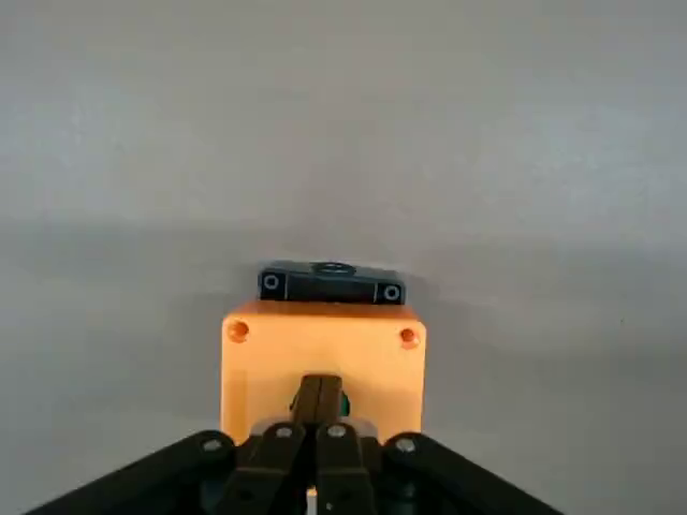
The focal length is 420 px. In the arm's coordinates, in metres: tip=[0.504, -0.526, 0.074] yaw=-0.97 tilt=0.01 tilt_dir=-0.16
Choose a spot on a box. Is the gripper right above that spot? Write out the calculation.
Box: pixel (322, 343)
Spot straight below the gripper: (331, 339)
Error right in the image ≈ -0.001 m
Error up in the image ≈ 0.018 m
Image right, in the arm's axes = (cos(yaw), sin(yaw)) = (cos(-0.97), sin(-0.97)) = (0.565, -0.825)
Image up, in the arm's axes = (-sin(yaw), cos(yaw)) = (0.825, 0.565)
Move = error right * image right + error up * image up = -0.001 * (0.565, -0.825) + 0.018 * (0.825, 0.565) = (0.014, 0.011) m
Target = tip + move = (0.504, -0.526) + (0.014, 0.011) = (0.518, -0.515) m
Length of the move = sqrt(0.014^2 + 0.011^2) = 0.018 m
Lined up (within 0.02 m)? 0.018 < 0.02, so yes
